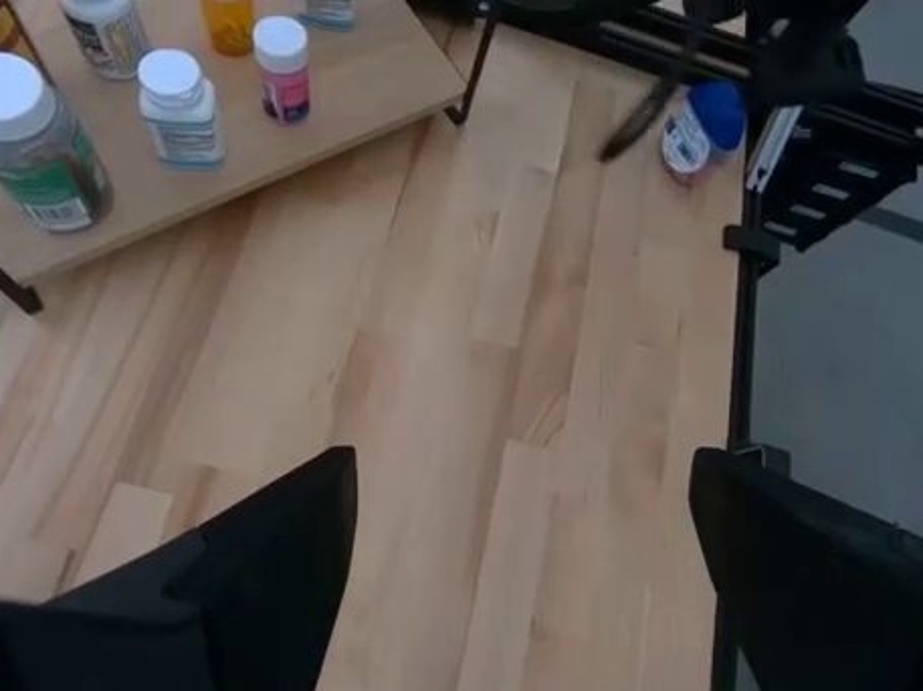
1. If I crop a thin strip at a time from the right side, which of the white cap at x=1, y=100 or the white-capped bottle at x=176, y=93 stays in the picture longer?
The white cap.
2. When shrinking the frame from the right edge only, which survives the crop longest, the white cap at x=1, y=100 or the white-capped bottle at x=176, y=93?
The white cap.
